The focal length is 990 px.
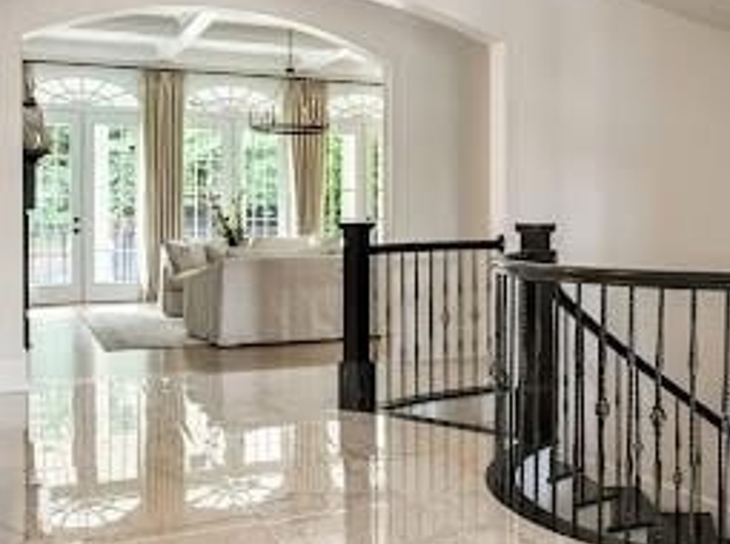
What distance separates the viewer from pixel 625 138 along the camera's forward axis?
22.2 feet

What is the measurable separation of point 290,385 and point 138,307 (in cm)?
613

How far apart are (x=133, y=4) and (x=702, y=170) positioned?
4.15 metres

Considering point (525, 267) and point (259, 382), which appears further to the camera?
point (259, 382)

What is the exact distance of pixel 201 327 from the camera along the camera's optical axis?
876 cm

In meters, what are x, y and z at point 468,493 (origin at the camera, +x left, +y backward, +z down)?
(-0.42, -3.92, 0.87)

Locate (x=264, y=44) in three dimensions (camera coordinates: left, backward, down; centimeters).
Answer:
(115, -1187, -271)

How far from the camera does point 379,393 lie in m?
6.33

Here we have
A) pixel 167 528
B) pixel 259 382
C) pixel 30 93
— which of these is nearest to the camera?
pixel 167 528

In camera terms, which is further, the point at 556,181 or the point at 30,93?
the point at 30,93

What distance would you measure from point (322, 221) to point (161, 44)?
3.08 metres

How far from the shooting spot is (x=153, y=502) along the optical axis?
12.9 feet

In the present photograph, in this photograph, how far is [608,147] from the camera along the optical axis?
676 centimetres

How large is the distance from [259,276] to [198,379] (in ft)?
5.45

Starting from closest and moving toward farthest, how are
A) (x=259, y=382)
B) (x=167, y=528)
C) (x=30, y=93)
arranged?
(x=167, y=528) → (x=259, y=382) → (x=30, y=93)

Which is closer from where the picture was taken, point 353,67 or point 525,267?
point 525,267

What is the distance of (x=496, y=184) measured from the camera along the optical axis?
21.6 ft

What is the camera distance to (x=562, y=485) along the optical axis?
469 cm

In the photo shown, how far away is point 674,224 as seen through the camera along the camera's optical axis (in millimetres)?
6714

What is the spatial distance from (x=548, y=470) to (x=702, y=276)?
161 cm

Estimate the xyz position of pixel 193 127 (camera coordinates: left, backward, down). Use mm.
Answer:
(2148, -12978, -1870)

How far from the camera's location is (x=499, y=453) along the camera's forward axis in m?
4.13

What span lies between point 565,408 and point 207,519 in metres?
1.80
